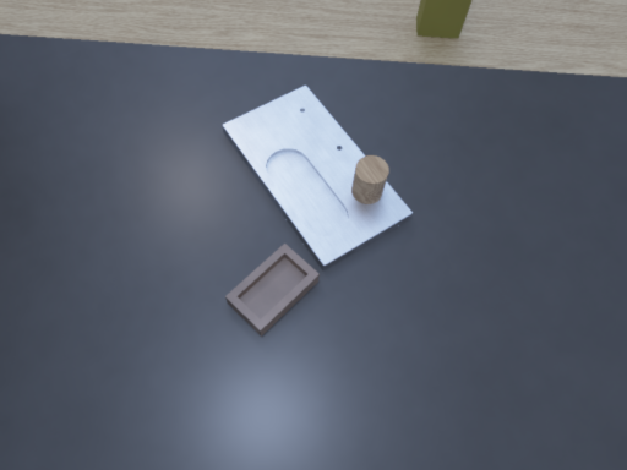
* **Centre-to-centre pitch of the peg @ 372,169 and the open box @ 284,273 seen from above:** 139 millimeters
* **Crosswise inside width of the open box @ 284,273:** 31 millimeters
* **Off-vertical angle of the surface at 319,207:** 90°
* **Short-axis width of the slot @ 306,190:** 46 millimeters
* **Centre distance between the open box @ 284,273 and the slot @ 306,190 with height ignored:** 109 millimeters
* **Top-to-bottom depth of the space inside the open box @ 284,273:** 10 millimeters
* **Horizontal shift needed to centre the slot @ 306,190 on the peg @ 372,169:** 61 millimeters
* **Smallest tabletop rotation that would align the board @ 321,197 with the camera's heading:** 38°
